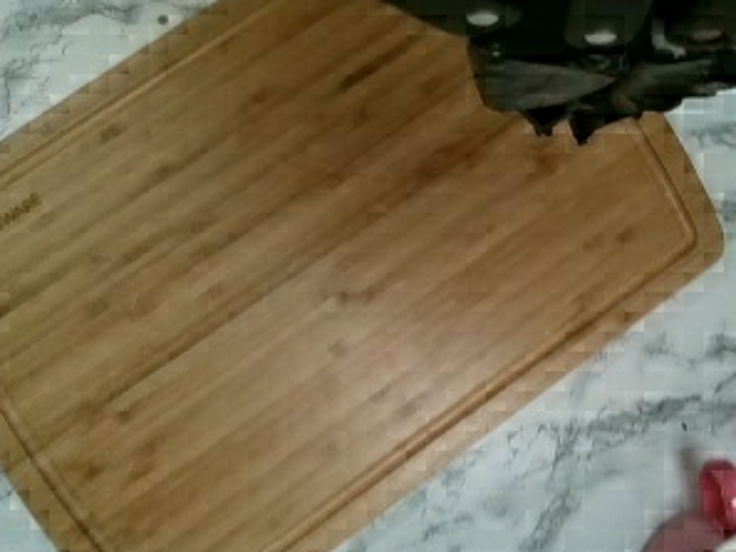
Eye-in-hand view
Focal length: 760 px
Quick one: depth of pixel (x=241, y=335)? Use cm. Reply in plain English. Pixel (x=241, y=335) is at a depth of 43.9 cm.
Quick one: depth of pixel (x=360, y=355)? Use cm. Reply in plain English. Pixel (x=360, y=355) is at a depth of 43.7 cm.
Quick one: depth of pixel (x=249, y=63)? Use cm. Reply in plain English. Pixel (x=249, y=63) is at a depth of 45.6 cm.
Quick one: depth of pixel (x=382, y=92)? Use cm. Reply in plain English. Pixel (x=382, y=92) is at a depth of 45.2 cm.
